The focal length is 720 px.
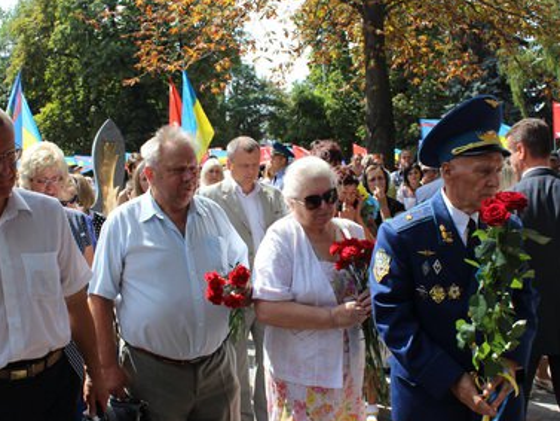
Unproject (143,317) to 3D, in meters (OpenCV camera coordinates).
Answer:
(-0.65, 0.51, 3.43)

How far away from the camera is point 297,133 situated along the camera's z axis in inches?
1860

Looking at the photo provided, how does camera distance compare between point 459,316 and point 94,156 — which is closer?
point 459,316

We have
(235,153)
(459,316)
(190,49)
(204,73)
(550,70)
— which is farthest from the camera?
(204,73)

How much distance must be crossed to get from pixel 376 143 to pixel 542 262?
790cm

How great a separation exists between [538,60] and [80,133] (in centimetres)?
2189

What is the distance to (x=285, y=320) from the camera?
3.59 m

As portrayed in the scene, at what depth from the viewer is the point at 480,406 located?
2798 mm

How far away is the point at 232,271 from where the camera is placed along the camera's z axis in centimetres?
362

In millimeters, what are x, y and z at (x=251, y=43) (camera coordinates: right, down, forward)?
(-526, -3078, 13461)

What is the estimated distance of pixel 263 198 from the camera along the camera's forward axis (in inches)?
224

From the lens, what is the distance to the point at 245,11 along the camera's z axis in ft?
40.9

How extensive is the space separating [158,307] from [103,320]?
29 centimetres

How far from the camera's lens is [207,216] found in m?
3.76

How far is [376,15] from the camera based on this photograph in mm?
11955

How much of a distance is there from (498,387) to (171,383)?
152 centimetres

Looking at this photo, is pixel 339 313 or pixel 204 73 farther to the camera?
pixel 204 73

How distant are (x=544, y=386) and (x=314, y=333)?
170 inches

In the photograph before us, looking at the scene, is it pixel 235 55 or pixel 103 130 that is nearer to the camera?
pixel 103 130

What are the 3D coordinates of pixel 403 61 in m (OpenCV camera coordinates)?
(2.37, -2.86, 14.09)

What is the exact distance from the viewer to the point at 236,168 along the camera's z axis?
18.3ft

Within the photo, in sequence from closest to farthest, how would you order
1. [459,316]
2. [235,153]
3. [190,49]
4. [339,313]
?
[459,316] → [339,313] → [235,153] → [190,49]

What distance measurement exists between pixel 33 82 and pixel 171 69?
27976 millimetres
